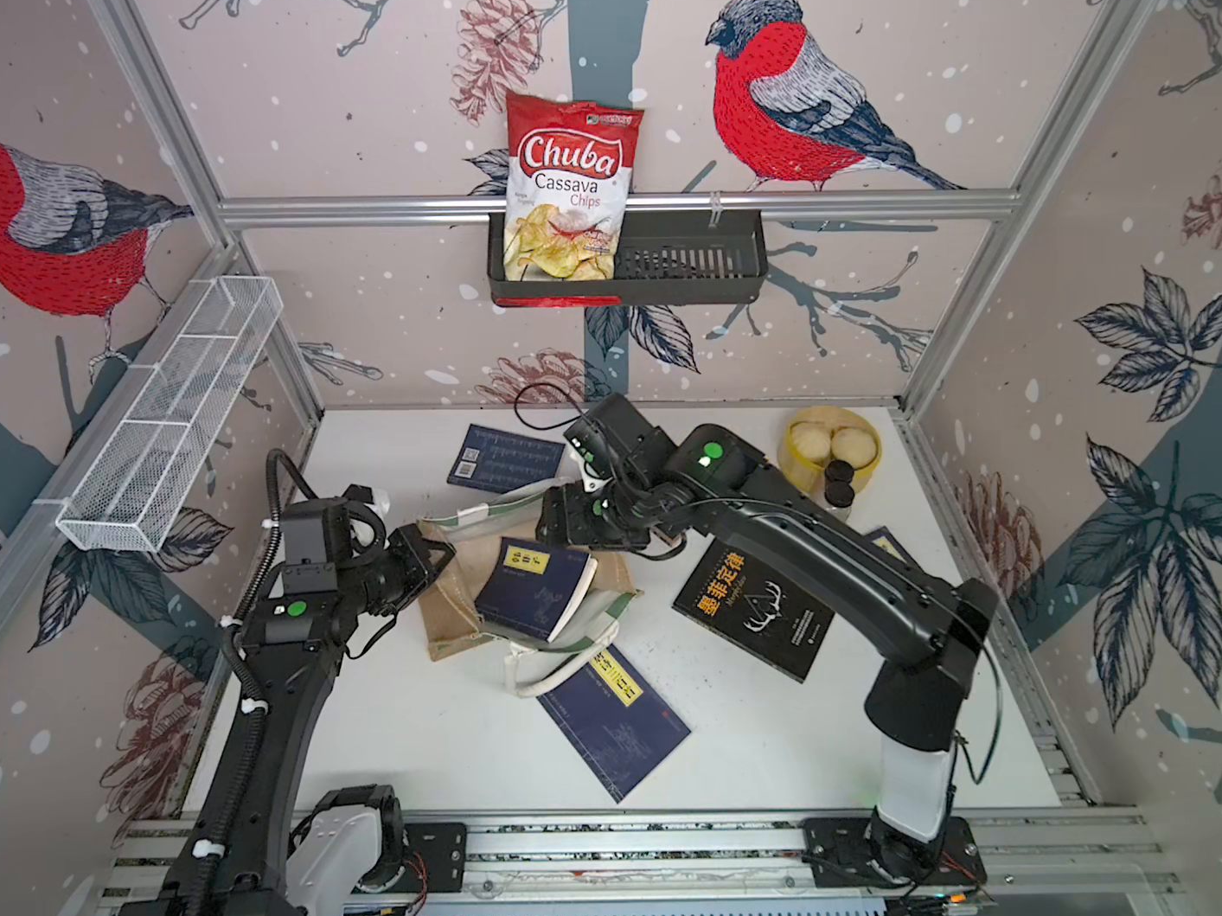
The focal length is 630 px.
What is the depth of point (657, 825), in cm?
77.7
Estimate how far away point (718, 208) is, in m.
0.92
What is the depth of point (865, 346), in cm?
118.0
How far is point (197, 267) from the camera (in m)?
0.93
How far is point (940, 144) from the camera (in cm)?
90.3
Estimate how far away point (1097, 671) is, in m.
0.83
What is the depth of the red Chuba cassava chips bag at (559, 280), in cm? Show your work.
Endpoints: (507, 279), (611, 280)
Physical size ≈ 15.0 cm
Apparent size = √((611 − 507)² + (280 − 279)²) = 104 px
Depth = focal length × physical size ÷ apparent size = 630 × 15.0 ÷ 104 = 90.9 cm
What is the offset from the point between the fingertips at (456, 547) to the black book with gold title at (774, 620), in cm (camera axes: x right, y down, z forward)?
44.0, 12.6, 13.5
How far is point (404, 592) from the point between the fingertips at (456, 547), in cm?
10.7
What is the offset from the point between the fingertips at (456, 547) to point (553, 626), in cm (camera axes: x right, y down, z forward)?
12.1, 10.8, 3.4
